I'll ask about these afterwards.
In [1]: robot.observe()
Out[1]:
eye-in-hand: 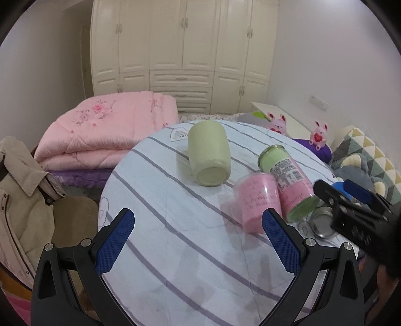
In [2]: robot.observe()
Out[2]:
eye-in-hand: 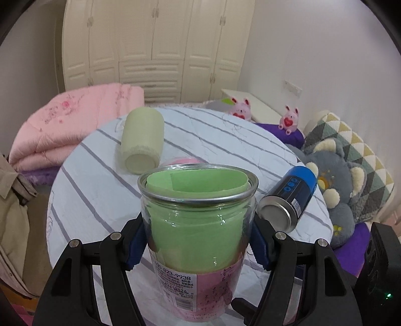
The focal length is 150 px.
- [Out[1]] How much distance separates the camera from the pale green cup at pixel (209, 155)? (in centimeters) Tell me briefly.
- 23 cm.
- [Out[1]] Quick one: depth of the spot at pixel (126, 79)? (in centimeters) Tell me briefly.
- Looks like 153 cm.
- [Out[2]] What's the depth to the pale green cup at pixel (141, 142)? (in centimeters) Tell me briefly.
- Approximately 21 cm.
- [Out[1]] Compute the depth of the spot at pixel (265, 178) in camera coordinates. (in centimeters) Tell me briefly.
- Approximately 20 cm.
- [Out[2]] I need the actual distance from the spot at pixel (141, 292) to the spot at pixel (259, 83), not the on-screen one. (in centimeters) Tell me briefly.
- 191 cm
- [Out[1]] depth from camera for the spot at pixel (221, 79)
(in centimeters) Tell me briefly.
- It's about 171 cm away.
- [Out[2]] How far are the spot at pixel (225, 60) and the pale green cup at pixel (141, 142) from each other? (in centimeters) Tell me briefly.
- Best guess: 199 cm.
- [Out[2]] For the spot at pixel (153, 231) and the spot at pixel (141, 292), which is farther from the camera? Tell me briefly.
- It would be the spot at pixel (141, 292).
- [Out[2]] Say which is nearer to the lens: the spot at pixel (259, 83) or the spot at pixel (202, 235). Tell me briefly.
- The spot at pixel (202, 235).
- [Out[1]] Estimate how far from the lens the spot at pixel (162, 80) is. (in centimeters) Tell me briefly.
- The camera is 163 cm from the spot at pixel (162, 80).
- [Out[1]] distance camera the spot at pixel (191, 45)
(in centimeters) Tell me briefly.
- Approximately 139 cm.
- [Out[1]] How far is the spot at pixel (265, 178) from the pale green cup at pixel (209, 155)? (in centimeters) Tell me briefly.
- I'd say 9 cm.
